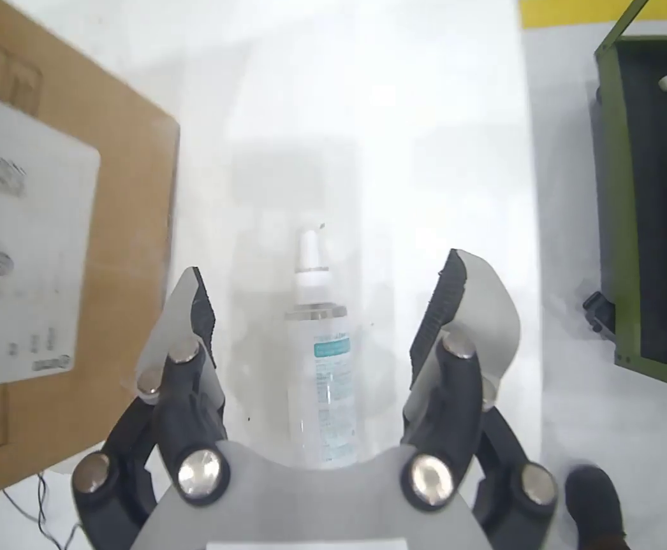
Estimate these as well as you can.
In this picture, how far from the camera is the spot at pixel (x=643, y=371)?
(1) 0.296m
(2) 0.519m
(2) 0.519m
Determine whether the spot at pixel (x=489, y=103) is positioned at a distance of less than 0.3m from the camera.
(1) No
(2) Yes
(2) Yes
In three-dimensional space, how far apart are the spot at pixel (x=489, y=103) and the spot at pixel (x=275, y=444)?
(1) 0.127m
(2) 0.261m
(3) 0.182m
(2) 0.261m
